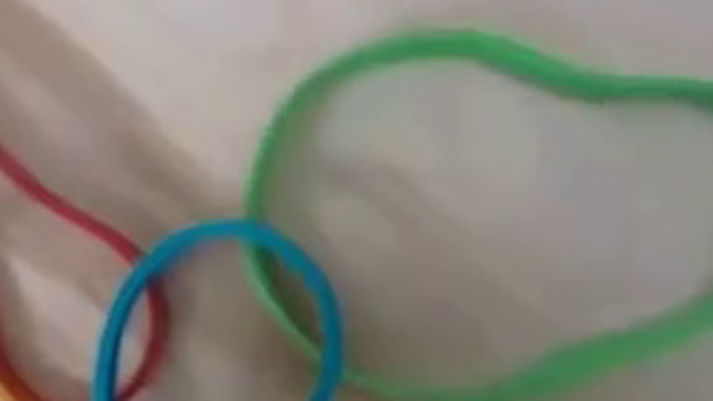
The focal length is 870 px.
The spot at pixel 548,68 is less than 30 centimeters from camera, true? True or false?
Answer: true
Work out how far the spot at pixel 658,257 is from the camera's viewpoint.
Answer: 11.4 centimeters
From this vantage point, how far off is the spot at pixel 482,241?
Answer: 11.4 centimeters
